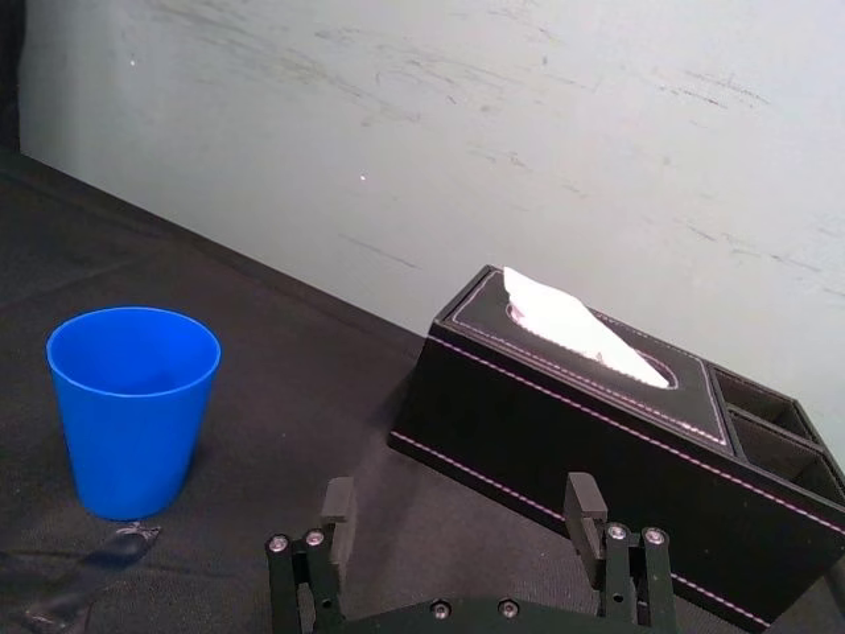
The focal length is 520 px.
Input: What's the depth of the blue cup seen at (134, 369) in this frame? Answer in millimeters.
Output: 249 millimeters
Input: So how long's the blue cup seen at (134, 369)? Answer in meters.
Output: 0.093 meters
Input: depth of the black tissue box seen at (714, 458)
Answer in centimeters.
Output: 26.1 centimeters
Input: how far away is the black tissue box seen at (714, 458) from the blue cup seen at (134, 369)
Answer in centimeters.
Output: 29.1 centimeters
